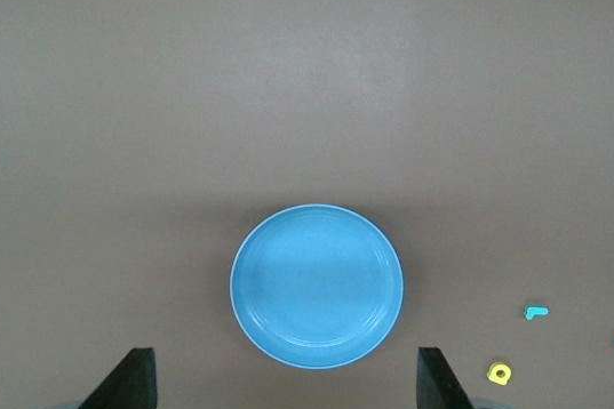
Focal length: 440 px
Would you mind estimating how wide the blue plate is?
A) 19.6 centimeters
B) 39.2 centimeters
A)
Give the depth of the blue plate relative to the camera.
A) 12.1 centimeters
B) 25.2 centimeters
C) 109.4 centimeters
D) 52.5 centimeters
D)
